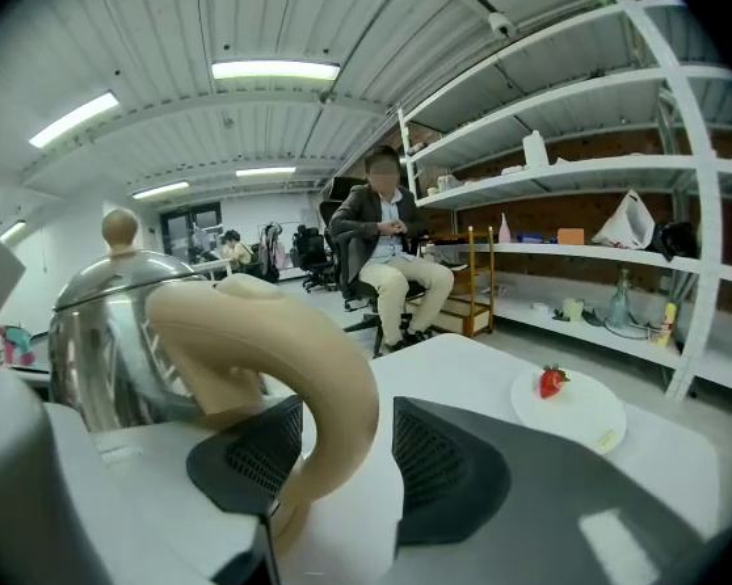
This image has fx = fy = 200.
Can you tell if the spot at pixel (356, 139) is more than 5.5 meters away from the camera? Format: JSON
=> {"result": false}
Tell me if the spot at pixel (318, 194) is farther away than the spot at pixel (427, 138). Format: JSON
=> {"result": true}
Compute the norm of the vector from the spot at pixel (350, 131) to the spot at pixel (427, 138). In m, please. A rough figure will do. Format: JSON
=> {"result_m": 1.8}
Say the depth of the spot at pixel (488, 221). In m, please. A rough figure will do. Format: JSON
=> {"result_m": 1.7}
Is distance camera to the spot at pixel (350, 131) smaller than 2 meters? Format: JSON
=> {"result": false}
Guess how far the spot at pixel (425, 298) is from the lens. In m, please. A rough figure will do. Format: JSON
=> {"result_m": 1.1}
